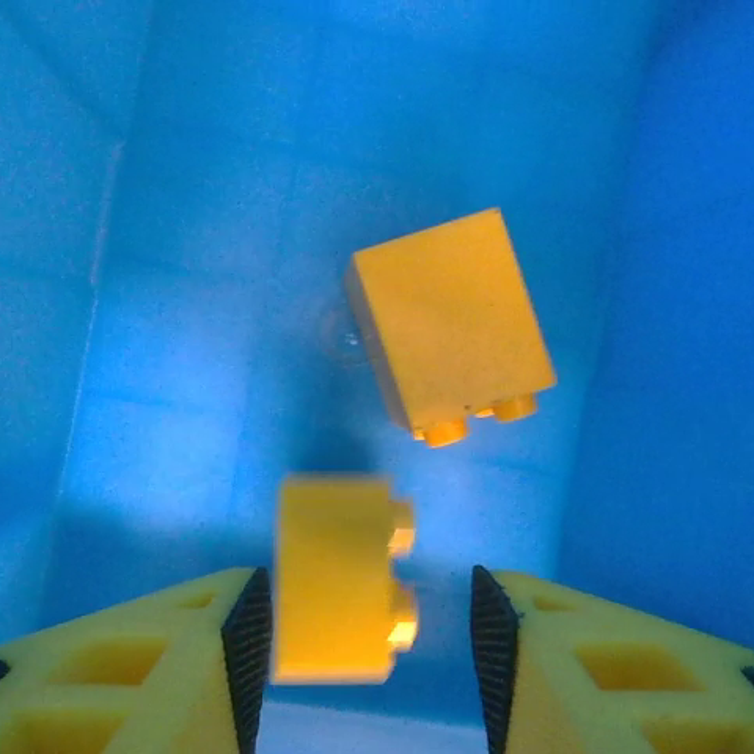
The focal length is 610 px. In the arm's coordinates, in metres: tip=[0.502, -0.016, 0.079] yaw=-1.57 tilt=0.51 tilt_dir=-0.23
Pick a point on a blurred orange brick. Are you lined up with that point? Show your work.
Blurred orange brick: pixel (332, 581)
Where the gripper would land: (359, 567)
Gap right in the picture ~ -0.005 m
Gap up in the picture ~ -0.002 m
Picture right, in the arm's axes = (cos(yaw), sin(yaw)) = (cos(-1.57), sin(-1.57)) = (0.001, -1.000)
Picture up, in the arm's axes = (-sin(yaw), cos(yaw)) = (1.000, 0.001)
Move = gap right * picture right + gap up * picture up = -0.005 * (0.001, -1.000) + (-0.002) * (1.000, 0.001) = (-0.002, 0.005) m
New position = tip + move = (0.502, -0.016) + (-0.002, 0.005) = (0.500, -0.011) m
Distance to move = sqrt((-0.002)**2 + 0.005**2) = 0.005 m
Lined up (within 0.02 m)? 0.005 < 0.02, so yes
